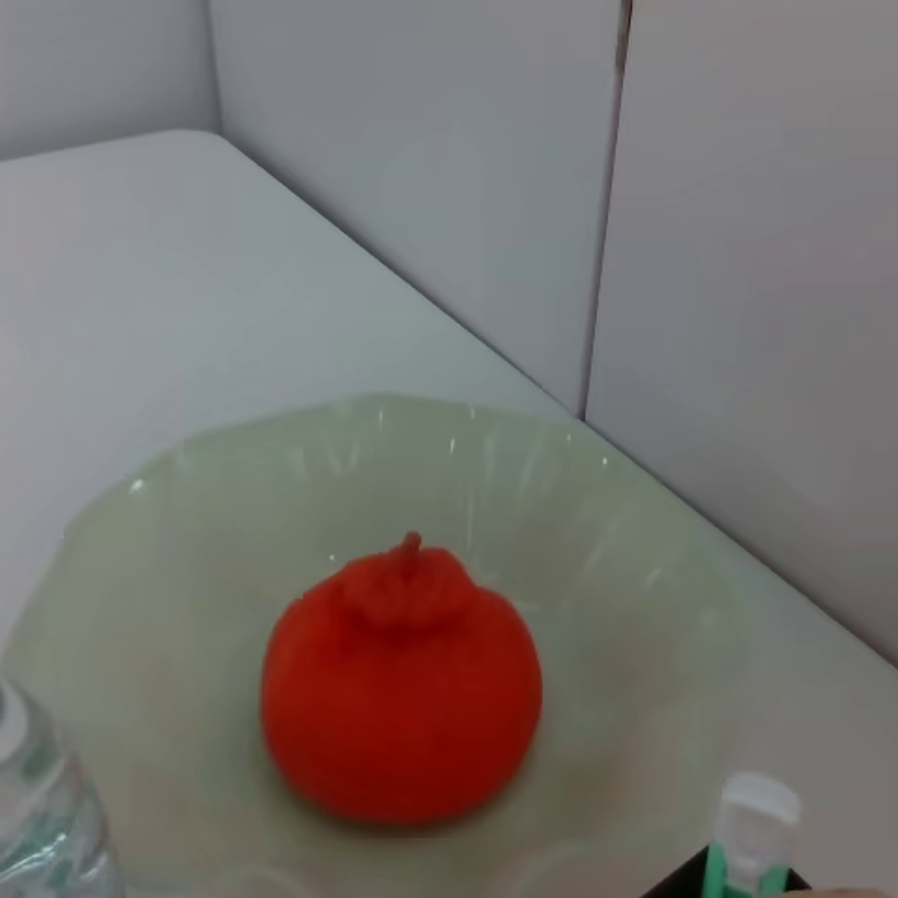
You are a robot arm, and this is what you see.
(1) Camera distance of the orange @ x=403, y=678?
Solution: Roughly 328 millimeters
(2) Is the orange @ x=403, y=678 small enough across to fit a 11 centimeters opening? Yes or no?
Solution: Yes
